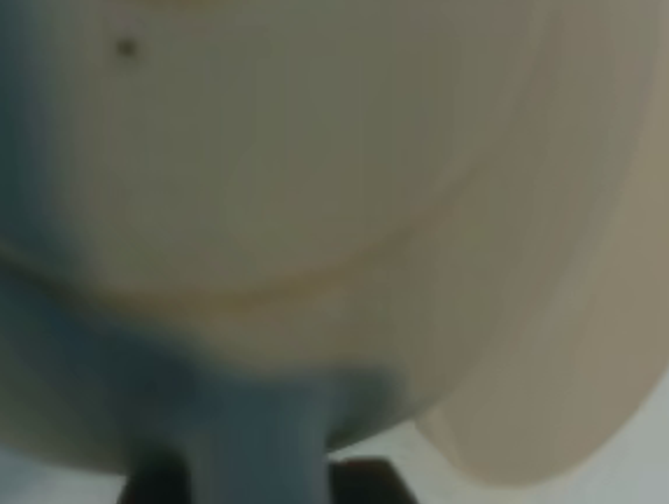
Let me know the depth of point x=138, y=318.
15.4 cm.
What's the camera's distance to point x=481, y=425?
29.9 cm.
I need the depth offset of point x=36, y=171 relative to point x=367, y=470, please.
3.7 cm.
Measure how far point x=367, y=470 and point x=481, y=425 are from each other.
18.7 cm.
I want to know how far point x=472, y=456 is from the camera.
30.1 cm.
